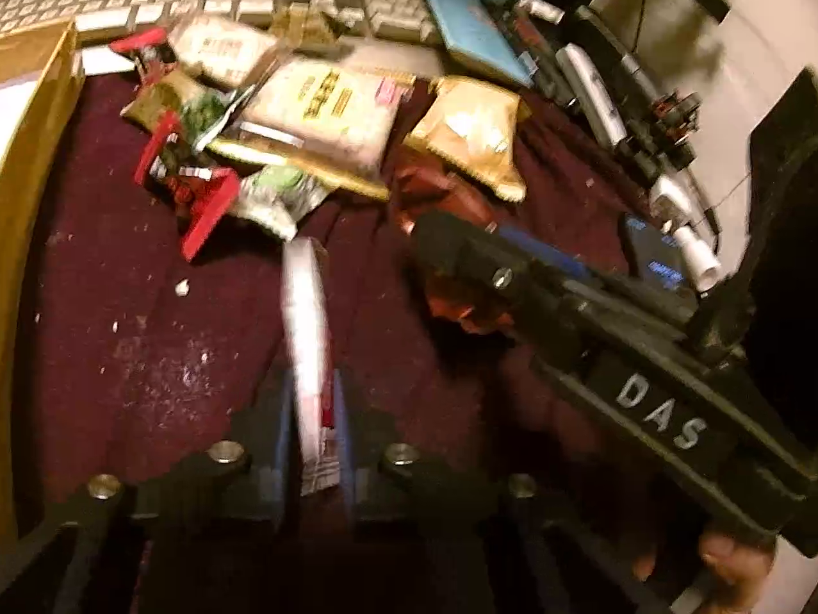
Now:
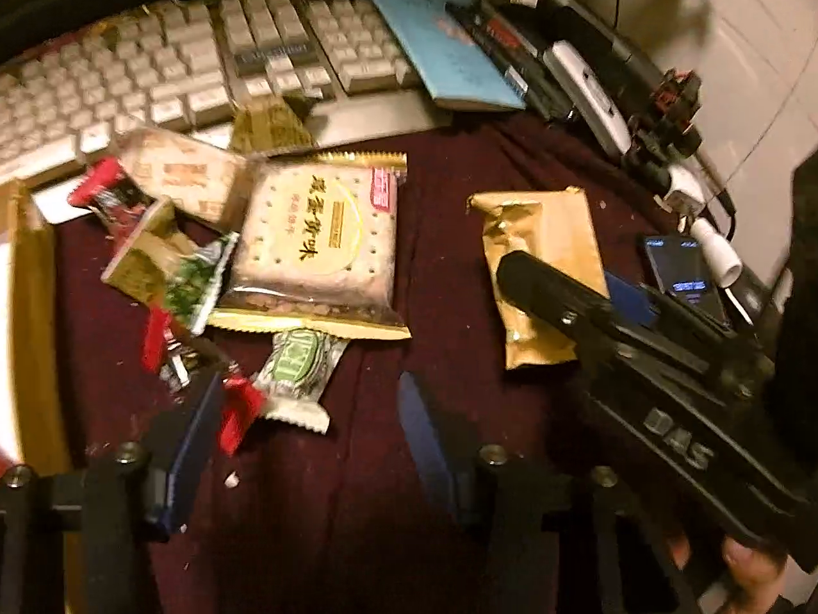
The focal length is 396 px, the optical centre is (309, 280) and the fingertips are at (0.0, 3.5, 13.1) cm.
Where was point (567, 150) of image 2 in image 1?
[564, 130]
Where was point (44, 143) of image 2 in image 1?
[102, 10]
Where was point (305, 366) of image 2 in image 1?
[286, 184]
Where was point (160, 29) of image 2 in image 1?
out of view
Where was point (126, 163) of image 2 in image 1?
[171, 35]
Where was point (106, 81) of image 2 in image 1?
out of view
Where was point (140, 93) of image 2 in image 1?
out of view
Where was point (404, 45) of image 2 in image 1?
[434, 10]
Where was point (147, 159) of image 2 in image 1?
[191, 33]
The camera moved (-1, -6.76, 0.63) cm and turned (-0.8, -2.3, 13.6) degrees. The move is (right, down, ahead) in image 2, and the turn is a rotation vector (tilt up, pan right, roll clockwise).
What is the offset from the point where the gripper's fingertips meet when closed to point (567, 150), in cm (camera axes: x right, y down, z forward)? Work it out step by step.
Same point in image 1: (564, 130)
Lens distortion: too large to triangulate
Depth ≈ 20.8 cm
Right of the camera ≈ 16.9 cm
Down from the camera ≈ -8.5 cm
From the fingertips = (right, down, depth) - fingertips = (16.9, -8.5, 20.8) - (0.0, 3.5, 13.1) = (16.9, -12.0, 7.7) cm
Between the fingers? no
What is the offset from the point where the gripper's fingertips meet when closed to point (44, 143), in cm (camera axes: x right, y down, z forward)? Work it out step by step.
Same point in image 1: (102, 10)
Lens distortion: too large to triangulate
Depth ≈ 19.8 cm
Right of the camera ≈ -16.8 cm
Down from the camera ≈ -8.7 cm
From the fingertips = (right, down, depth) - fingertips = (-16.8, -8.7, 19.8) - (0.0, 3.5, 13.1) = (-16.8, -12.2, 6.7) cm
Between the fingers? no
